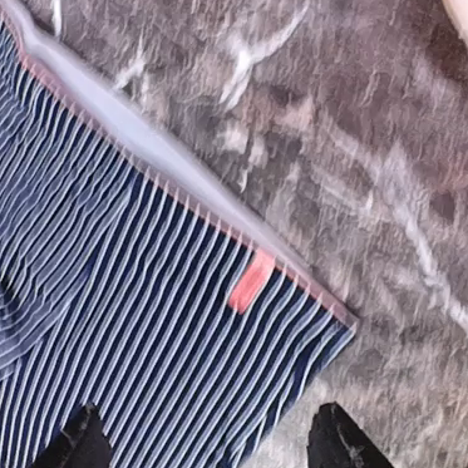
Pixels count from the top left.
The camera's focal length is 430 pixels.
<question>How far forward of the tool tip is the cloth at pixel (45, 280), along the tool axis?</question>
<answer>~13.6cm</answer>
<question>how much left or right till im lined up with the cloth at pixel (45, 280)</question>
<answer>Left 9.3cm</answer>
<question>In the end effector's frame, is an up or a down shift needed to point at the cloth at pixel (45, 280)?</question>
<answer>Down</answer>
